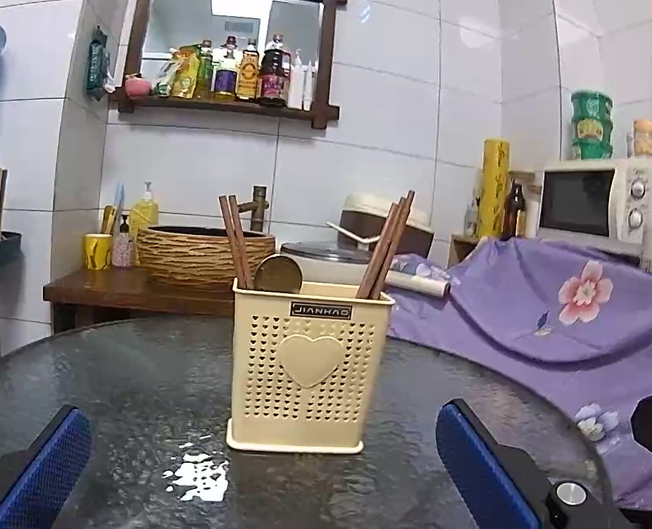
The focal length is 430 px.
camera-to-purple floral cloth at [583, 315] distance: 87 cm.
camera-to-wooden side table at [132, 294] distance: 95 cm.
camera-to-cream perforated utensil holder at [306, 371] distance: 37 cm.
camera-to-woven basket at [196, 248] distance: 99 cm.
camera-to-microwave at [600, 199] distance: 99 cm.
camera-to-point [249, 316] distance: 36 cm.
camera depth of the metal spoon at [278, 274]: 40 cm.
